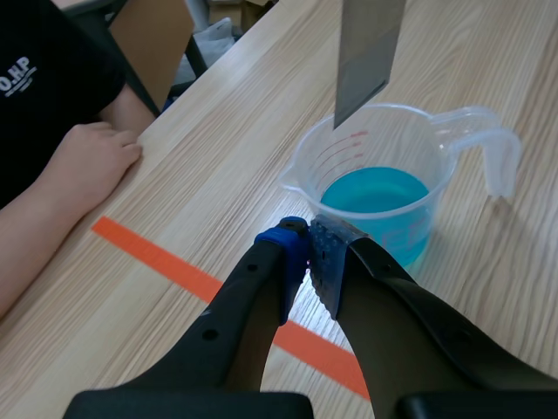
[request] From the camera's point of view, is the sheet at (366, 53) or the cup at (301, 161) farther away?
[reply] The cup.
[request] Distance of pixel (486, 285) relative to the cup at (301, 161), in m?
[reply] About 0.144 meters.
[request] Which one is deeper in the image, pixel (486, 285) or pixel (333, 266)?
[reply] Pixel (486, 285).
[request] distance from camera to pixel (199, 85), in m?
[reply] About 0.474 meters.
